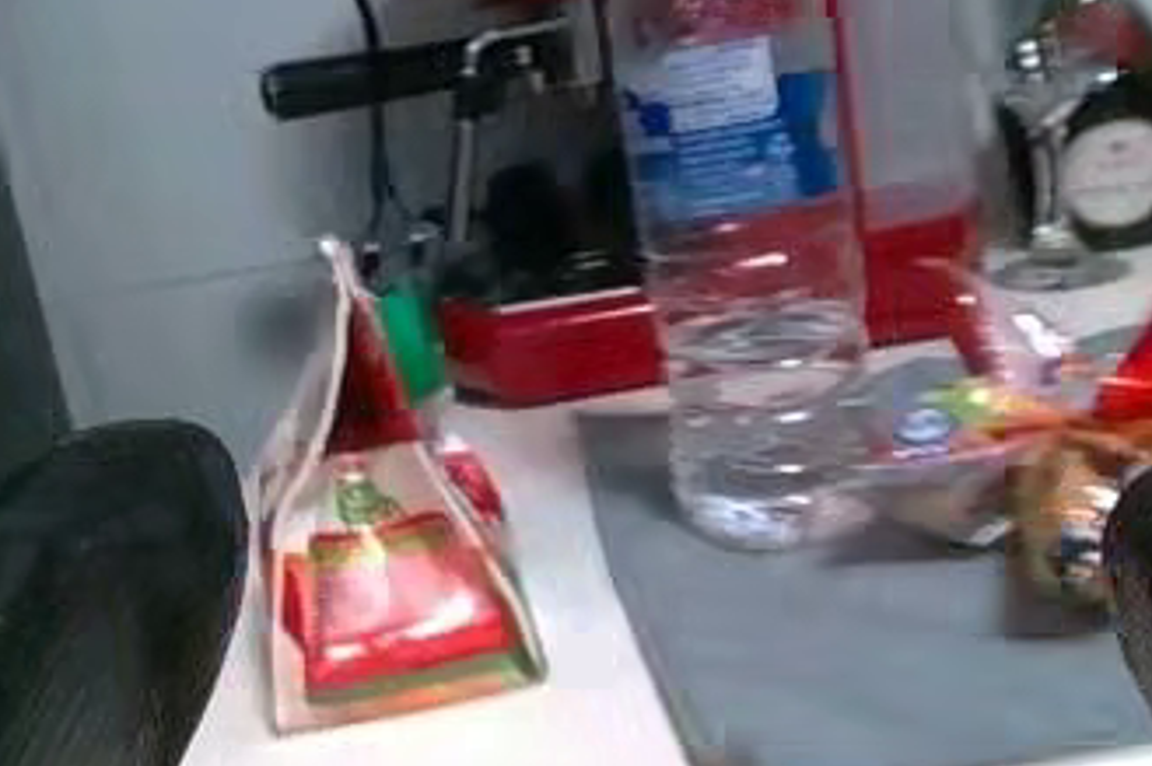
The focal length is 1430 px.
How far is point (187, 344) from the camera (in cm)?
84.0
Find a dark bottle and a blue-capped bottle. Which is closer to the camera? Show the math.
Dark bottle: at (1122, 176), depth ≈ 71.9 cm
Blue-capped bottle: at (723, 47), depth ≈ 38.7 cm
Comparison: 38.7 < 71.9
Answer: blue-capped bottle
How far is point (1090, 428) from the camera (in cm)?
35.5
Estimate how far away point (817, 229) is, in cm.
40.1
